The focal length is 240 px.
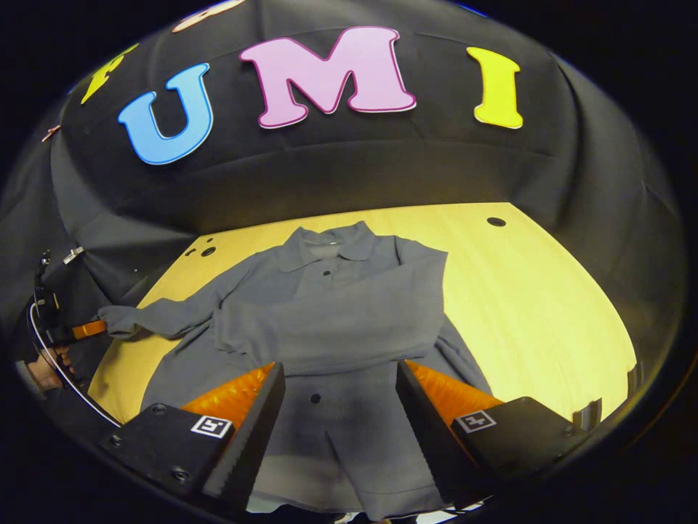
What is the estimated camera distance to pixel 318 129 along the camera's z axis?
459mm

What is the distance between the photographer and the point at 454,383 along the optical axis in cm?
10.2

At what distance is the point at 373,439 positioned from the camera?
0.18m

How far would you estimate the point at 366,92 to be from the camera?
384 millimetres

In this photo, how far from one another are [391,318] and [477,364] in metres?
0.14

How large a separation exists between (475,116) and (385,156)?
0.917 feet

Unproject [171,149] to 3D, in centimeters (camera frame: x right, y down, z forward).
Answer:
(-46.5, -35.0, 41.6)

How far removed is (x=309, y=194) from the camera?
62.5 centimetres

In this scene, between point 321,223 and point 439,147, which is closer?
point 439,147

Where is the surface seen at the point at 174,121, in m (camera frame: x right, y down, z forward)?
(-0.430, -0.414, 0.358)

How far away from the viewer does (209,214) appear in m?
0.65

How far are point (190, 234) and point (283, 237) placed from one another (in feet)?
1.43

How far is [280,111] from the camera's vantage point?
409mm

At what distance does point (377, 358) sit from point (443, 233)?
391 mm

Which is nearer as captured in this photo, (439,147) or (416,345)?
(416,345)

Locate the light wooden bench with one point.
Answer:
(534, 306)

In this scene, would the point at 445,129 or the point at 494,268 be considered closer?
the point at 494,268

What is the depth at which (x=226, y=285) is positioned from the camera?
46.0cm
